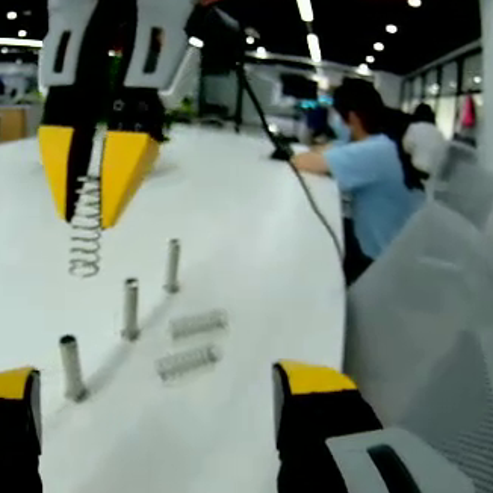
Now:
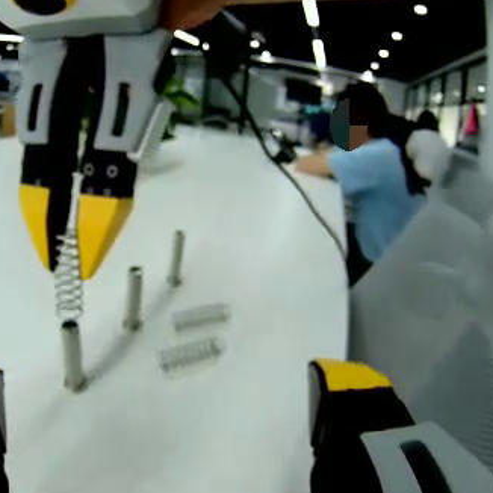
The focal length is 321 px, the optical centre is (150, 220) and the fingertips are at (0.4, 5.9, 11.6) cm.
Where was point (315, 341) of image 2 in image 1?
[310, 345]
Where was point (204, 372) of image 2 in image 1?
[201, 380]
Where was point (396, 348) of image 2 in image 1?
[393, 350]
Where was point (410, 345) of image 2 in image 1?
[408, 346]
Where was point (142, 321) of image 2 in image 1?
[140, 330]
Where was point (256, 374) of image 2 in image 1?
[252, 380]
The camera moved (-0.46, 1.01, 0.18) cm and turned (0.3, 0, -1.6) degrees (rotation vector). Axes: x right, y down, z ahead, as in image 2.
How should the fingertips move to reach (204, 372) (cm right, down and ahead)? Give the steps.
In image 1: (201, 380)
Lens distortion: too large to triangulate
Depth ~ 22.4 cm
Right of the camera ~ 4.2 cm
Down from the camera ~ 11.7 cm
Offset = (right, down, depth) - fingertips = (4.2, 11.7, 22.4) - (0.4, 5.9, 11.6) = (3.8, 5.8, 10.8) cm
Between the fingers? no
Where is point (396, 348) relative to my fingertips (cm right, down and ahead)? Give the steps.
In image 1: (393, 350)
Lens distortion: too large to triangulate
Depth ~ 20.9 cm
Right of the camera ~ 22.3 cm
Down from the camera ~ 11.6 cm
Offset = (right, down, depth) - fingertips = (22.3, 11.6, 20.9) - (0.4, 5.9, 11.6) = (21.9, 5.7, 9.3) cm
Between the fingers? no
